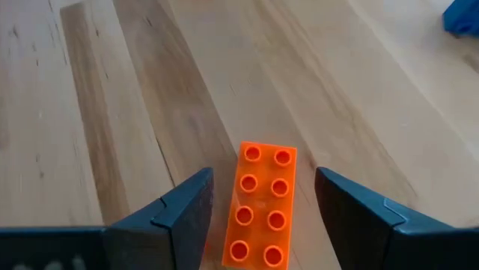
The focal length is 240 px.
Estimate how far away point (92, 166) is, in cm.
15.1
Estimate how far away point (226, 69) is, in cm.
17.5
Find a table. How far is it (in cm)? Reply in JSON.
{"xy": [113, 112], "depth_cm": 16.5}
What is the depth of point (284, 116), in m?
0.160
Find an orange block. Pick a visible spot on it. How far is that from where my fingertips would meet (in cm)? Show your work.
Where the fingertips would meet: pixel (268, 177), depth ≈ 10.9 cm
Orange block: pixel (261, 206), depth ≈ 12.1 cm
Forward = object depth - fingertip depth = 12.1 - 10.9 = 1.2 cm
Right of the fingertips ≈ -0.2 cm
Down from the fingertips ≈ 1.7 cm
Total distance = √(forward² + right² + down²) = √(1.2² + (-0.2)² + 1.7²) = 2.1 cm
